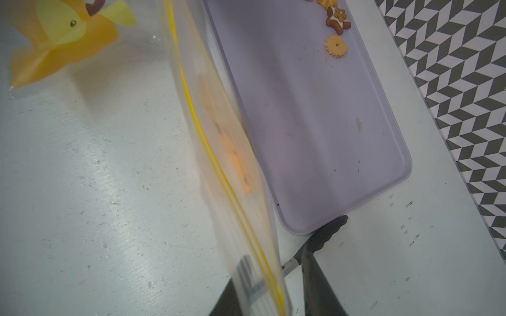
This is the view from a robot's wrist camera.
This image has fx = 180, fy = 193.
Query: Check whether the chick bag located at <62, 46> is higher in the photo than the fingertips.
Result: Yes.
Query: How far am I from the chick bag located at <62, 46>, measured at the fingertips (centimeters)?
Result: ~26.3 centimeters.
